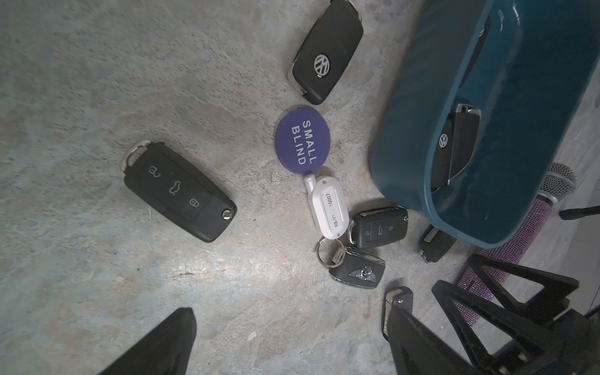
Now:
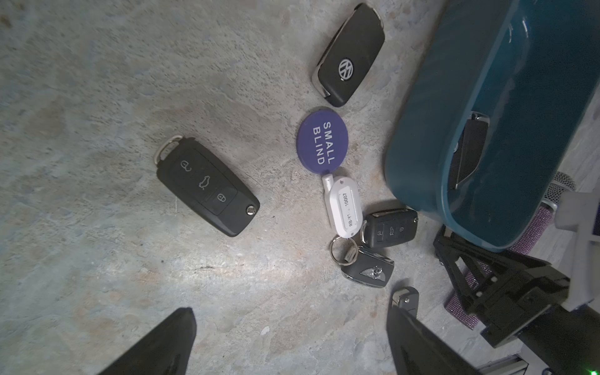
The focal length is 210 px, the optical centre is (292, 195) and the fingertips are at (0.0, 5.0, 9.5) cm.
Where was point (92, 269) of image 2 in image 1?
[64, 279]
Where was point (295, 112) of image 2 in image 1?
[272, 111]
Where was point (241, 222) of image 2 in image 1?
[217, 227]
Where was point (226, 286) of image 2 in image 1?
[207, 292]
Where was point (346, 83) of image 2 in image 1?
[323, 80]
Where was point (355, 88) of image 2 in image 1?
[333, 84]
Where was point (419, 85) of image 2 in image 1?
[403, 79]
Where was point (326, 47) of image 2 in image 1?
[302, 43]
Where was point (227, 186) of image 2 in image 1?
[200, 190]
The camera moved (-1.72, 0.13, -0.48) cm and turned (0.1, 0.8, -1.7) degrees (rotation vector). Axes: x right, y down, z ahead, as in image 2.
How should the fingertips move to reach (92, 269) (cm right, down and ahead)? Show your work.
Same point in image 1: (64, 279)
Lens distortion: small
Corrected for the turn = (64, 279) rotated by (-0.1, -0.8, 1.7) degrees = (55, 274)
Disparity in x = 55 - 92 = -37 px
Pixels from centre = 55 - 292 = -237 px
Depth = (focal length * move right - pixels from centre * move ahead) / disparity = (210 * (-1.72) - (-237) * (-0.48)) / (-37) = (-361.2 - 113.76) / (-37) = -474.96 / (-37) = 12.8 cm
Right of the camera: about -12.2 cm
Down from the camera: about 4.2 cm
From the fingertips = (right, down, depth) - fingertips = (-12.2, 4.2, 12.8) - (0.0, 5.0, 9.5) = (-12.2, -0.8, 3.3) cm
Is that point where the fingertips would close? no
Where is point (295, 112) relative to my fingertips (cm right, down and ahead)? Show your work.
Same point in image 1: (272, 111)
Lens distortion: small
Corrected for the turn = (272, 111) rotated by (-0.1, -0.8, 1.7) degrees = (272, 111)
Disparity in x = 272 - 295 = -23 px
Pixels from centre = 272 - 292 = -20 px
Depth = (focal length * move right - pixels from centre * move ahead) / disparity = (210 * (-1.72) - (-20) * (-0.48)) / (-23) = (-361.2 - 9.6) / (-23) = -370.8 / (-23) = 16.1 cm
Right of the camera: about 0.2 cm
Down from the camera: about -6.0 cm
From the fingertips = (right, down, depth) - fingertips = (0.2, -6.0, 16.1) - (0.0, 5.0, 9.5) = (0.2, -11.0, 6.6) cm
Is that point where the fingertips would close? no
